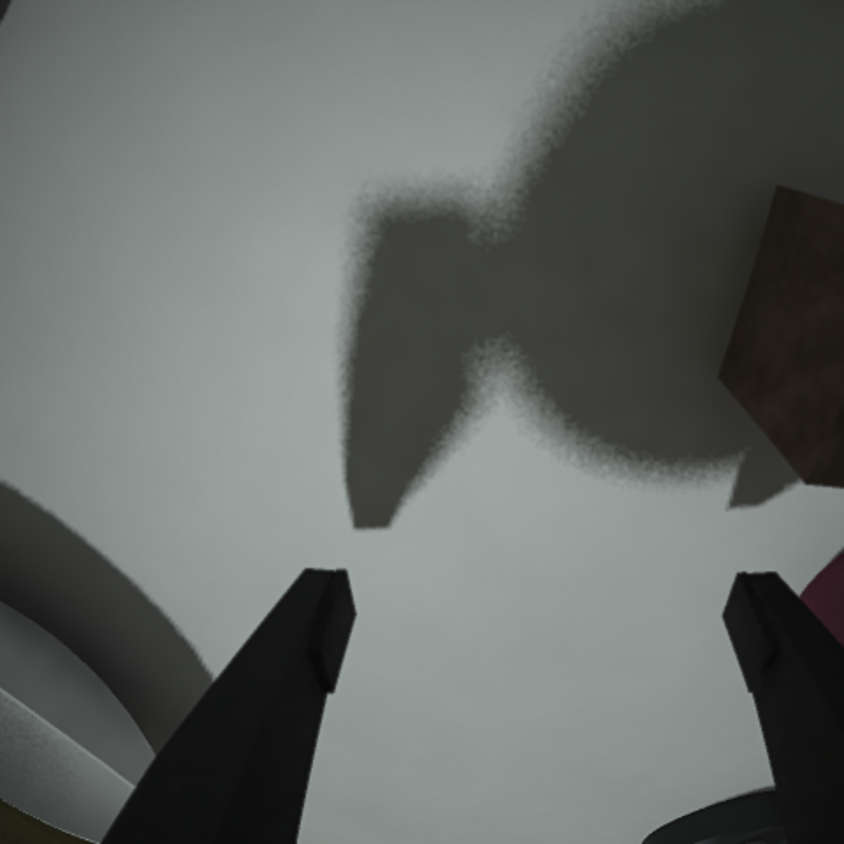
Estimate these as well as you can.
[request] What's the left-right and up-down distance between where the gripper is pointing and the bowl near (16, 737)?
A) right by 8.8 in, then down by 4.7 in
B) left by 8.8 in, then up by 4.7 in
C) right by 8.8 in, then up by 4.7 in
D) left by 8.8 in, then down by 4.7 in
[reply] D) left by 8.8 in, then down by 4.7 in
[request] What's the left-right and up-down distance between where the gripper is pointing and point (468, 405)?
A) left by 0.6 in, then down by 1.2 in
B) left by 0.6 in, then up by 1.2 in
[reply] B) left by 0.6 in, then up by 1.2 in
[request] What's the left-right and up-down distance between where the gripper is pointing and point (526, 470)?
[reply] Left by 0.1 in, then up by 0.7 in.
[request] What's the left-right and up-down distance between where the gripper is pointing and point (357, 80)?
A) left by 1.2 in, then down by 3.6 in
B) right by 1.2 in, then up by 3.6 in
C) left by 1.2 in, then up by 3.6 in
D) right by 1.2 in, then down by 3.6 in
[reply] C) left by 1.2 in, then up by 3.6 in
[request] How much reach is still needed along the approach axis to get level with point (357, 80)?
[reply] 0.6 in.
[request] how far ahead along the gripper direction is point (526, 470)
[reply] 0.8 in.
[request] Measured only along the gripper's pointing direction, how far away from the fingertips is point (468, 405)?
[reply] 0.7 in.
